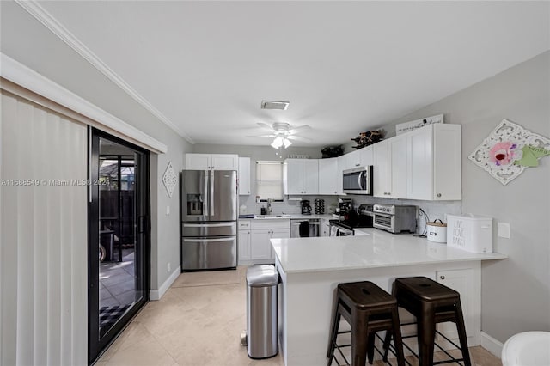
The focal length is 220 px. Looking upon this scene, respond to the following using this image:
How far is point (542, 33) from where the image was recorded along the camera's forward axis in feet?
4.78

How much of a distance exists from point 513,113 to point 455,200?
3.00 ft

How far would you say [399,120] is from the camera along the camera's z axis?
319cm

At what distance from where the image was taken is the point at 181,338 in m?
2.25

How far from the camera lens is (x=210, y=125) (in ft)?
11.4

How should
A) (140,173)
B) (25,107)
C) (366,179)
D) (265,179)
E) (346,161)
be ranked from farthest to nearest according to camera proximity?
(265,179) > (346,161) > (366,179) > (140,173) > (25,107)

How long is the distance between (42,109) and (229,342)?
237cm

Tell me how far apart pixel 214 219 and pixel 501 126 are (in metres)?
3.90

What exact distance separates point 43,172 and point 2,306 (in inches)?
28.2

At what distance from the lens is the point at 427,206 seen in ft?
9.04

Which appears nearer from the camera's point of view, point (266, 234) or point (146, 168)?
point (146, 168)

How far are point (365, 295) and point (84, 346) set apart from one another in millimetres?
2170

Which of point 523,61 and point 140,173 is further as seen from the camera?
point 140,173

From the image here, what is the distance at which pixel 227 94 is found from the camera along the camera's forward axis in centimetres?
235

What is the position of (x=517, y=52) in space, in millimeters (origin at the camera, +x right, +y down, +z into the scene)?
(1824, -978, 1671)

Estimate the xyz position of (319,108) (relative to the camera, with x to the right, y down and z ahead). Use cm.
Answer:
(55, -93, 277)

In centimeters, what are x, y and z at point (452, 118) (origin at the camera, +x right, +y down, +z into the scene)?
(190, -70, 238)

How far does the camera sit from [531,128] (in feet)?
5.72

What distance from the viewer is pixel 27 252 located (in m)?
1.24

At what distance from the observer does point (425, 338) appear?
1575mm

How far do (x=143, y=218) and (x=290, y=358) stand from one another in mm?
2331

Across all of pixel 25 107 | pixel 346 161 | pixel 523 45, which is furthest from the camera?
pixel 346 161

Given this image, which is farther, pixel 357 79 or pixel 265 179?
pixel 265 179
